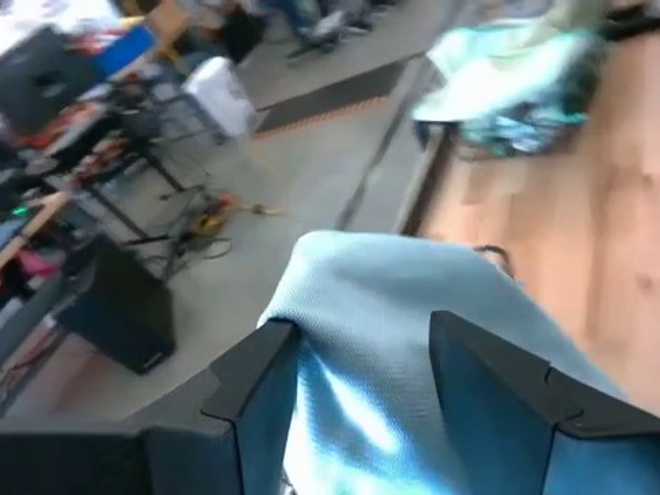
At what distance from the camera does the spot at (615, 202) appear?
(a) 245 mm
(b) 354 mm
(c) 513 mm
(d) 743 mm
c
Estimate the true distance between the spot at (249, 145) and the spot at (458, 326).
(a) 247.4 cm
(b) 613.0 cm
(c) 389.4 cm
c
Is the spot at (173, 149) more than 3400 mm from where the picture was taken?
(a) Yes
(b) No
a
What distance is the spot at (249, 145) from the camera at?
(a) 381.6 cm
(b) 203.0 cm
a
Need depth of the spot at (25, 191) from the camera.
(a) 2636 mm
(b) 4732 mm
a
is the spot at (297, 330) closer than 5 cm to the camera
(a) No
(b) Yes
a
